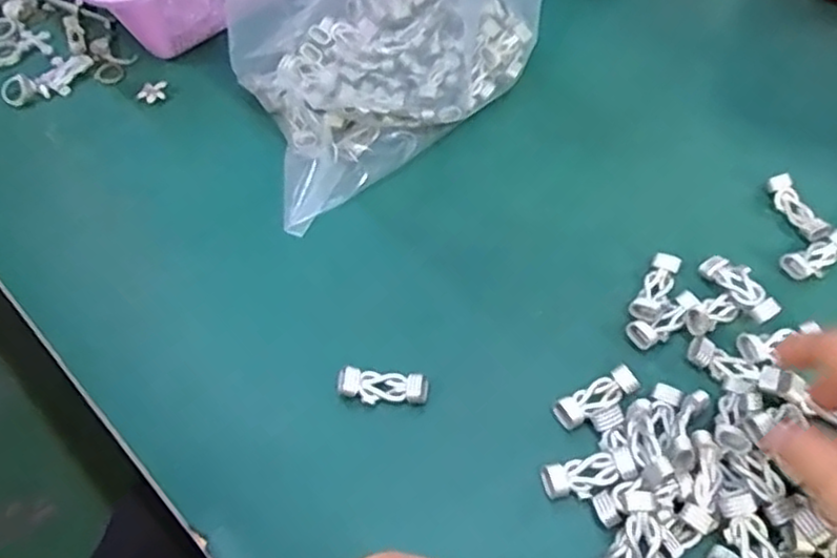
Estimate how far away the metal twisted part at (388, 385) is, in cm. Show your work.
Edges: (336, 383), (428, 394)
Physical span: about 4.8 cm
Apparent span = sqrt((428 - 336)^2 + (394 - 383)^2) = 93 px
Focal length: about 690 px
Distance = focal length * physical span / apparent span = 690 * 4.8 / 93 = 35.6 cm
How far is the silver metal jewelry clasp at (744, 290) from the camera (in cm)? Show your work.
Edges: (709, 258), (773, 319)
Physical span: about 4.8 cm
Apparent span = sqrt((773 - 709)^2 + (319 - 258)^2) = 88 px
Distance = focal length * physical span / apparent span = 690 * 4.8 / 88 = 37.6 cm
